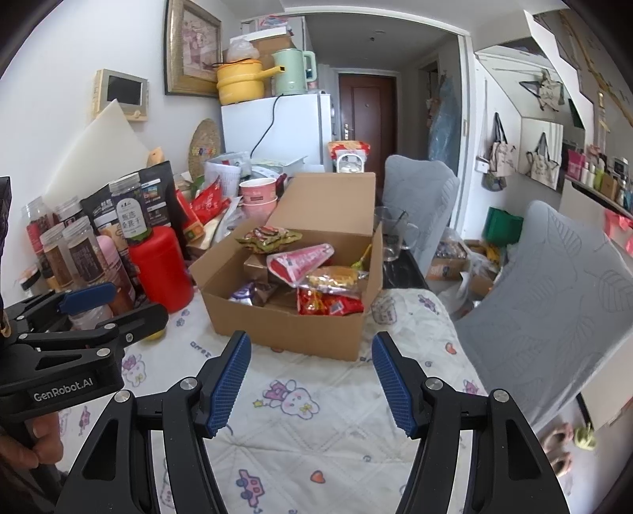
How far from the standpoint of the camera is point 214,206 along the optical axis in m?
0.579

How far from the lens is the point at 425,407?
0.221 feet

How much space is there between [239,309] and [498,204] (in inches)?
88.85

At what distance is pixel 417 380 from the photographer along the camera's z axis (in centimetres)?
7.9

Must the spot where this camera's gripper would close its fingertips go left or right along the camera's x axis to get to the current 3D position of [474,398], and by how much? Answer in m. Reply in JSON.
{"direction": "right", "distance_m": 0.060}

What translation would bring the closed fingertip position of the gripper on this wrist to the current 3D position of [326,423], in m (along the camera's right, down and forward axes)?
(0.016, 0.142, 0.114)

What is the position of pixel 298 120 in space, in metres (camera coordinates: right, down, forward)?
(-0.056, -0.656, 0.928)

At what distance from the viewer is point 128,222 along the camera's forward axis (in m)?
0.314

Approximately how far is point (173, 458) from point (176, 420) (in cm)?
1.6

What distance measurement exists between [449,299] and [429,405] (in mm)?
1663

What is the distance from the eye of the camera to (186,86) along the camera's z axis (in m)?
0.647

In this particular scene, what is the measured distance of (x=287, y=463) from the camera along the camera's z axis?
201 millimetres

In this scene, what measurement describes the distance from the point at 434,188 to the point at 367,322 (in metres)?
0.464

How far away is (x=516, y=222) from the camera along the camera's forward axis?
1.469 metres

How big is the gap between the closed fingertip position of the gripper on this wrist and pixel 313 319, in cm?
15.7

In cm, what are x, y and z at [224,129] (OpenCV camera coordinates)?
(-40.7, -66.3, 95.7)

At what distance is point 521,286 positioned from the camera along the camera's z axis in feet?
1.447

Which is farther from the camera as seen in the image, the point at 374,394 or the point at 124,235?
the point at 124,235

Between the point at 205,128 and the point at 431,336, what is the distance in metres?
0.834

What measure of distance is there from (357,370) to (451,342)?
0.532 feet

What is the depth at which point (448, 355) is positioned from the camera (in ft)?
1.002

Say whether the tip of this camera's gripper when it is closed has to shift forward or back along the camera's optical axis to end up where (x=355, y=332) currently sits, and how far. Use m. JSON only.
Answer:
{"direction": "forward", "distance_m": 0.160}

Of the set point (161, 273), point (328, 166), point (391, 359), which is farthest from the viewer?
point (328, 166)

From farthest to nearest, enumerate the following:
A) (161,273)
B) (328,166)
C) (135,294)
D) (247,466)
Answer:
1. (328,166)
2. (135,294)
3. (161,273)
4. (247,466)

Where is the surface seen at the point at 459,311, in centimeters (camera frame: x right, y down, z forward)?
(96.0, 26.8, 135.9)

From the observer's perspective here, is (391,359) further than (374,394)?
No

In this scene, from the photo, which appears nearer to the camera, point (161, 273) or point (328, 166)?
point (161, 273)
